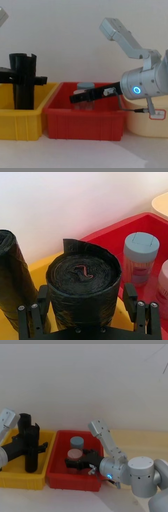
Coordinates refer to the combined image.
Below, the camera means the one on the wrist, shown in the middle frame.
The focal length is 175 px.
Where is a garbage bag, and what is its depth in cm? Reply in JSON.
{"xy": [83, 280], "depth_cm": 10.8}
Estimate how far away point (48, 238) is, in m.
0.294
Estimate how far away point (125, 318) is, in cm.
19.3
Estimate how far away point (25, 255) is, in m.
0.284
